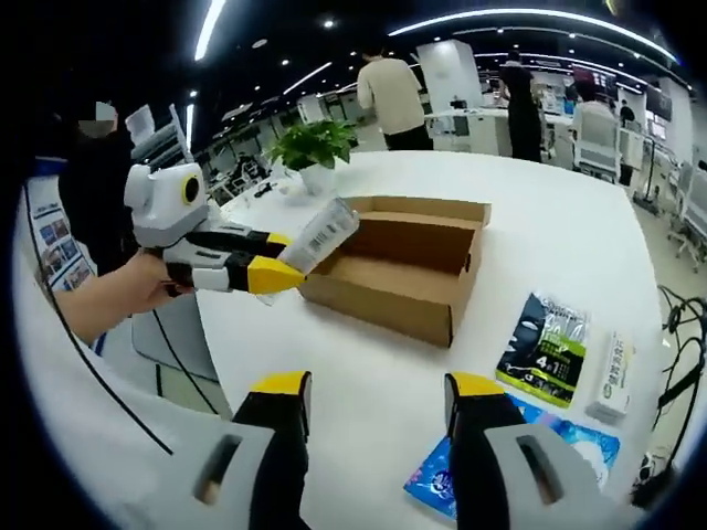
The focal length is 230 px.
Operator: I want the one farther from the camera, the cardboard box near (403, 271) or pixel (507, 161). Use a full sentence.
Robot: Of the cardboard box near (403, 271) and pixel (507, 161), the camera is farther from pixel (507, 161).
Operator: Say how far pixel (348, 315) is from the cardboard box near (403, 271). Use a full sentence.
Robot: Between pixel (348, 315) and the cardboard box near (403, 271), the distance is 12.9 cm.
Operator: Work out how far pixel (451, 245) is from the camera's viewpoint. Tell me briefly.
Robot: By my estimate, pixel (451, 245) is 36.3 cm from the camera.
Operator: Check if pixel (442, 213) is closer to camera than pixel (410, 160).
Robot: Yep.
